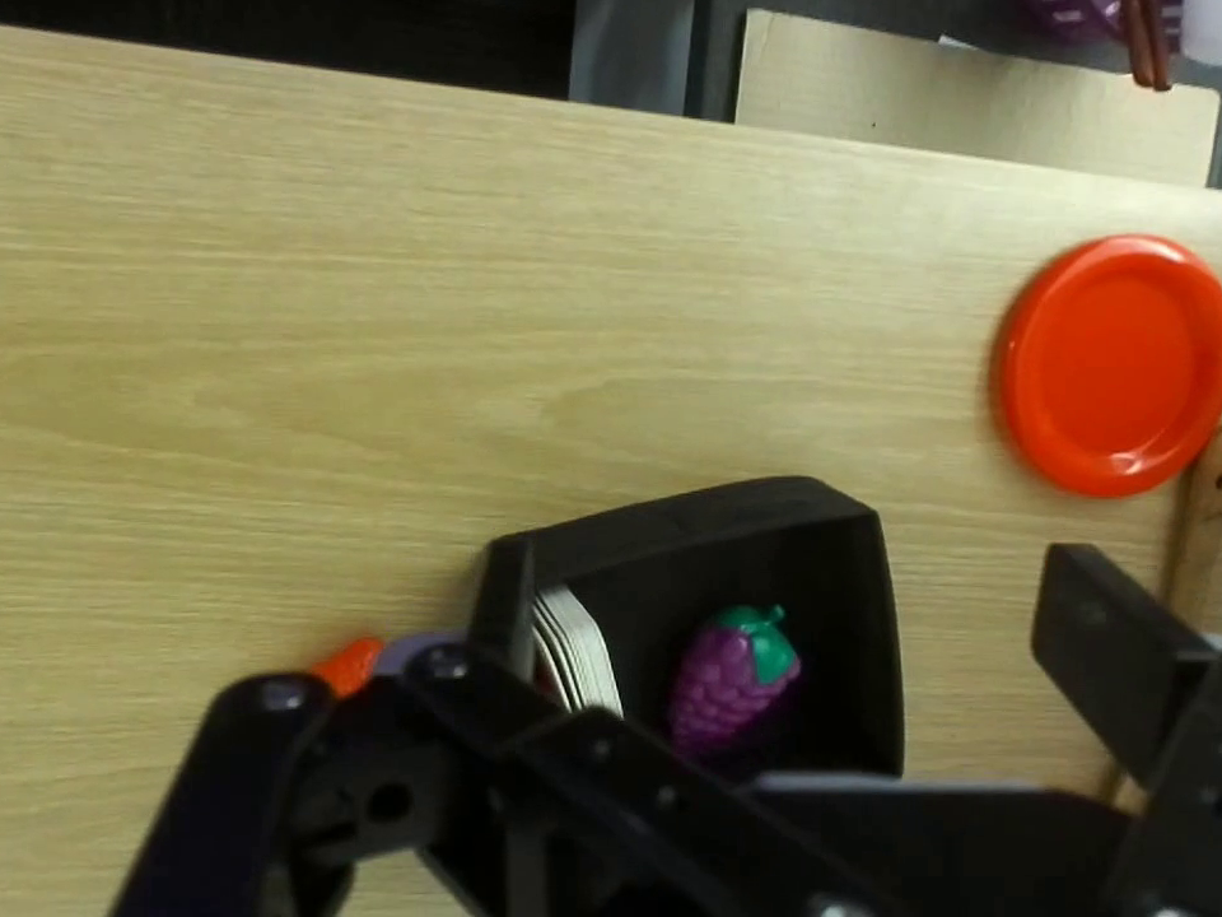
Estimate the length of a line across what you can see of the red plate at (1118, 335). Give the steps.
Real span ≈ 13.3 cm
Edges: (1116, 237), (1116, 496)
Span in pixels = 496 − 237 = 259 px
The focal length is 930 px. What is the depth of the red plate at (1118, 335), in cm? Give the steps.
Distance = focal length × real span / span in pixels = 930 × 13.3 / 259 = 47.8 cm
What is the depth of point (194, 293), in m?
0.378
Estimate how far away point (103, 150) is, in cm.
36.0
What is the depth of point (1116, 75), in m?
0.637
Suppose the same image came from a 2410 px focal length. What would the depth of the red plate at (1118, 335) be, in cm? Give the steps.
Distance = focal length × real span / span in pixels = 2410 × 13.3 / 259 = 123.8 cm
